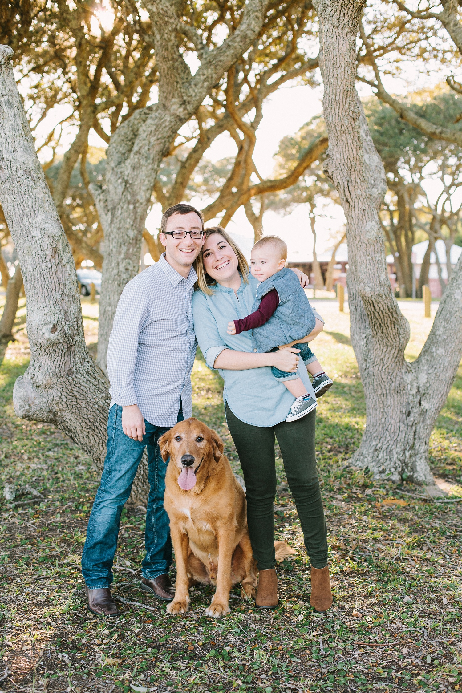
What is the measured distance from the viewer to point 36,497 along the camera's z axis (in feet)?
16.3

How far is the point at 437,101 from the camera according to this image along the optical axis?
1927cm

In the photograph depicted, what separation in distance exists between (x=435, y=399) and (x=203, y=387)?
15.9ft

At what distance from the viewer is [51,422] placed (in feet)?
13.6

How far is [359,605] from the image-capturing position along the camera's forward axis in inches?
131

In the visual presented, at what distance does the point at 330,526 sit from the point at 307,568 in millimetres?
663

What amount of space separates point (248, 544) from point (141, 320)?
1.60 meters

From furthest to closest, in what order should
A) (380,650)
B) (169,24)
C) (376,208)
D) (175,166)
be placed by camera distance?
(175,166) → (169,24) → (376,208) → (380,650)

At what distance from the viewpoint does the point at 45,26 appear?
10.1 metres

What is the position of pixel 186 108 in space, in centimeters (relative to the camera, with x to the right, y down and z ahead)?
(-55, -298, 677)

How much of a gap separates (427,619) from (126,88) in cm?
1037

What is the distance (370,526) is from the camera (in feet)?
14.4

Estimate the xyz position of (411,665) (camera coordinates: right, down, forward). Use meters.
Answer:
(0.93, 1.64, 2.77)

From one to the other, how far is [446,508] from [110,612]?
118 inches

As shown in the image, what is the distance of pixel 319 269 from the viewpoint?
129ft

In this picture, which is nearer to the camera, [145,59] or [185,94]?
[185,94]

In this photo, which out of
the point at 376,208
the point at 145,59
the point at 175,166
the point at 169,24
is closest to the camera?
the point at 376,208

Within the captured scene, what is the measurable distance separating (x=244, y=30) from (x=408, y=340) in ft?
14.9

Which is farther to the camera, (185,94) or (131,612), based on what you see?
(185,94)

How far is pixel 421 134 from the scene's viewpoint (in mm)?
22234

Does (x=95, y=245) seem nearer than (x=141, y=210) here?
No

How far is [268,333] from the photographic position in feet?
10.3

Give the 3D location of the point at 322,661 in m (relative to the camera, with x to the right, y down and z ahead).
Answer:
(0.48, 1.63, 2.80)
